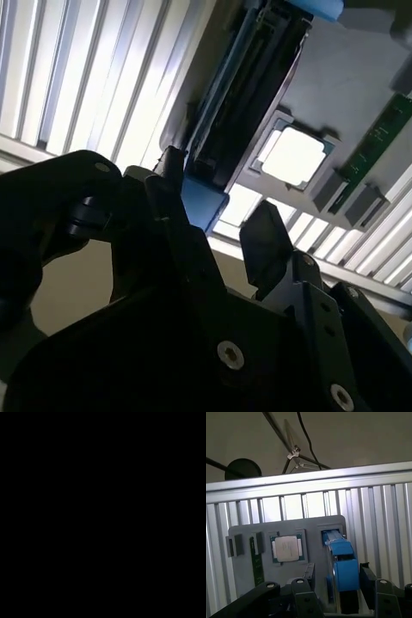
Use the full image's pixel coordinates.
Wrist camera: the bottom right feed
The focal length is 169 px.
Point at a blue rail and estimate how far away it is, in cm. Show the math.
Pixel: (342, 562)
Edges: (333, 562), (356, 556)
Apparent span = sqrt((356 - 333)^2 + (562 - 556)^2) = 24 px
True span ≈ 2.0 cm
Distance from the camera = focal length * true span / apparent span = 169 * 2.0 / 24 = 14.1 cm
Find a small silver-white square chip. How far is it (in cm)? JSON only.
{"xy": [285, 548], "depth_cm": 27.9}
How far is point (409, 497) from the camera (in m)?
0.296
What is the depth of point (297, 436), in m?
1.098
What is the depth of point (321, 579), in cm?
29.4
